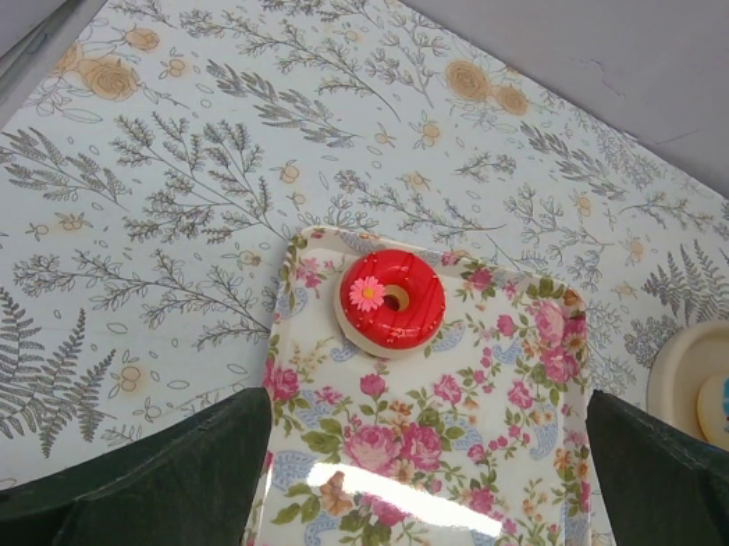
Compute the distance along the gripper's forward axis from the finger tips to the red donut at (391,295). Reply in plain English.
It's 6 inches.
Tell me how far into the scene the floral tray at (419,534) sits, measured from the camera. Reply in plain English.
I'd say 13 inches.
what sideways move puts the gripper in line with the red donut at (391,295)? Reply in plain English.
It's 1 inch to the left.
